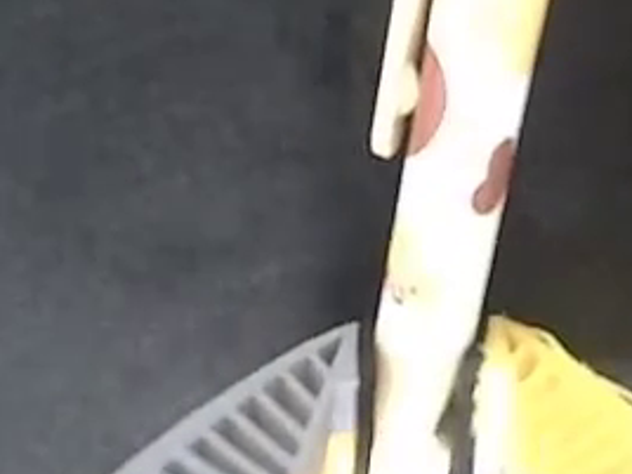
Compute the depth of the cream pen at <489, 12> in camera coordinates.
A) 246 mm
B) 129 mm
B

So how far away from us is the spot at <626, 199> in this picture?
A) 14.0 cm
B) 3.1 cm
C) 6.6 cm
A

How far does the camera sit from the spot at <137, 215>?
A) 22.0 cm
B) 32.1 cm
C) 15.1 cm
C

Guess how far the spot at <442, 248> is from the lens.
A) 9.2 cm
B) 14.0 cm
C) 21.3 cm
B

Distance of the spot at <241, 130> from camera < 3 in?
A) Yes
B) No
B

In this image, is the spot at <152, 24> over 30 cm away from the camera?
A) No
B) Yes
A

